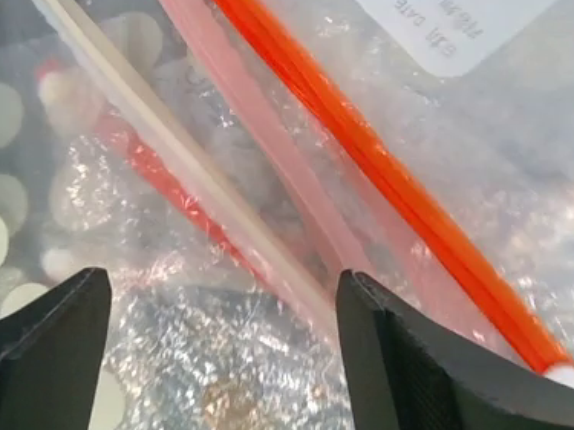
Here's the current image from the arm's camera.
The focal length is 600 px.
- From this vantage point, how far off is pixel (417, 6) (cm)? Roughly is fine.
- Around 22 cm.
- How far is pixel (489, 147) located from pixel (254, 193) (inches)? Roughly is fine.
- Around 3 in.
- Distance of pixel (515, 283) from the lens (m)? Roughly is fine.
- Around 0.21 m.
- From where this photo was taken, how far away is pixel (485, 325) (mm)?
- Around 207 mm.
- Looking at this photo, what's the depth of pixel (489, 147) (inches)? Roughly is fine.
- Around 9 in.
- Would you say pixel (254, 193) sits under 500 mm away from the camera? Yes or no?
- Yes.
